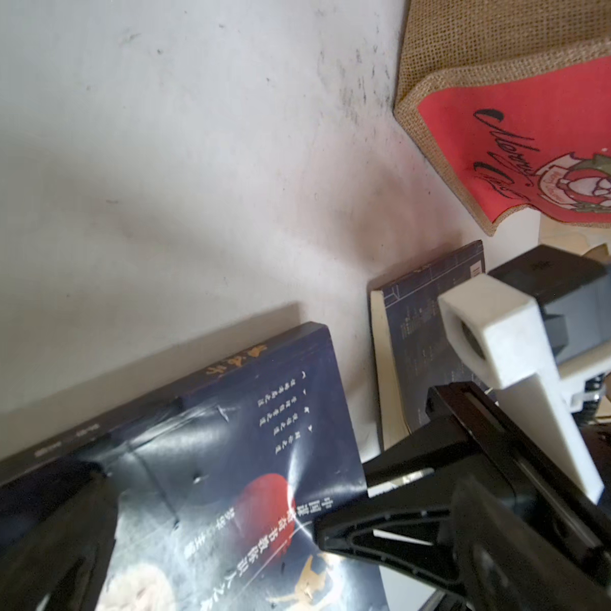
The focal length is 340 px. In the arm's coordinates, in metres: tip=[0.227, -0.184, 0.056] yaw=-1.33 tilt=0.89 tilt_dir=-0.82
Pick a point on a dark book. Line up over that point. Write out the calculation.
Dark book: at (164, 505)
Going straight down, the gripper lands at: (215, 455)
Gap right in the image ≈ -0.018 m
Gap up in the image ≈ -0.009 m
Image right, in the arm's axes = (cos(yaw), sin(yaw)) = (cos(-1.33), sin(-1.33)) = (0.238, -0.971)
Image up, in the arm's axes = (-sin(yaw), cos(yaw)) = (0.971, 0.238)
Move = gap right × image right + gap up × image up = -0.018 × (0.238, -0.971) + (-0.009) × (0.971, 0.238) = (-0.013, 0.015) m
Goal = tip + move = (0.227, -0.184) + (-0.013, 0.015) = (0.214, -0.169) m
Length of the move = √((-0.013)² + 0.015²) = 0.01985 m
Already lined up (within 0.02 m)? 0.01985 < 0.02, so yes
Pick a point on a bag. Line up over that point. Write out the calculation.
Bag: at (595, 113)
Going straight down, the gripper lands at: (215, 455)
Gap right in the image ≈ 0.199 m
Gap up in the image ≈ 0.142 m
Image right, in the arm's axes = (cos(yaw), sin(yaw)) = (cos(-1.33), sin(-1.33)) = (0.238, -0.971)
Image up, in the arm's axes = (-sin(yaw), cos(yaw)) = (0.971, 0.238)
Move = gap right × image right + gap up × image up = 0.199 × (0.238, -0.971) + 0.142 × (0.971, 0.238) = (0.185, -0.159) m
Goal = tip + move = (0.227, -0.184) + (0.185, -0.159) = (0.412, -0.343) m
Length of the move = √(0.185² + (-0.159)²) = 0.244 m
Already lined up (within 0.02 m)? 0.244 ≥ 0.02, so no
